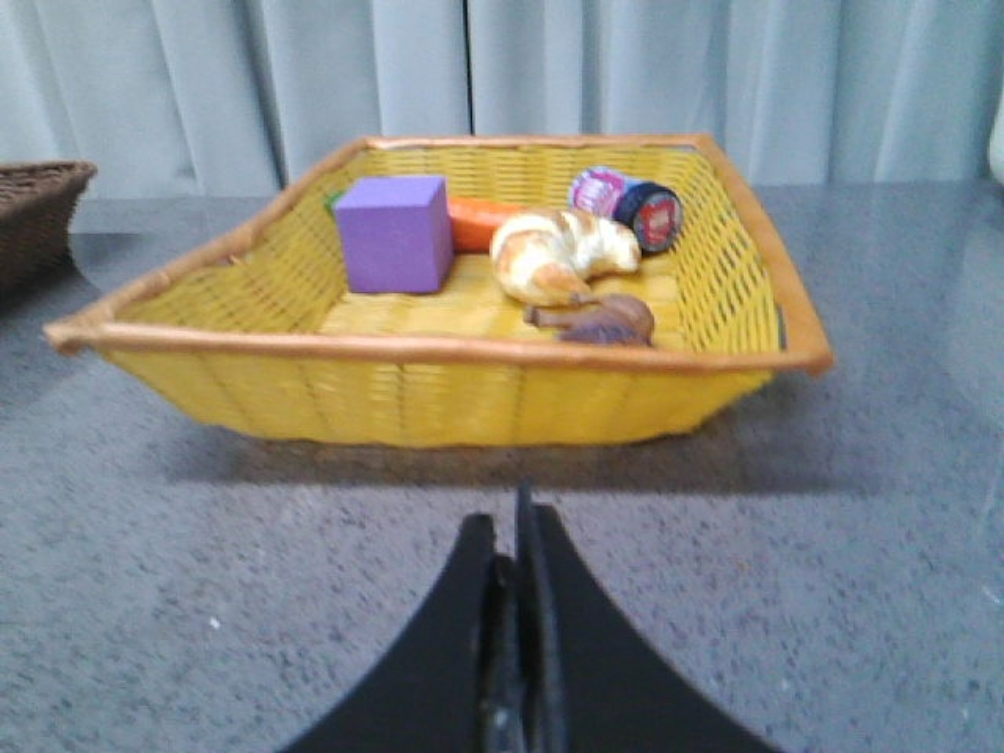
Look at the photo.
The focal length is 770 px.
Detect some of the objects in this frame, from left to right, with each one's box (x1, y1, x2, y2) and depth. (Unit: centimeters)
- brown wicker basket: [0, 160, 96, 292], 54.3 cm
- yellow basket: [45, 135, 833, 447], 40.4 cm
- purple box: [334, 176, 453, 293], 47.5 cm
- orange carrot: [447, 196, 524, 253], 53.7 cm
- croissant: [491, 209, 640, 306], 45.1 cm
- brown ginger root: [524, 293, 654, 347], 36.8 cm
- purple can: [568, 166, 682, 254], 51.4 cm

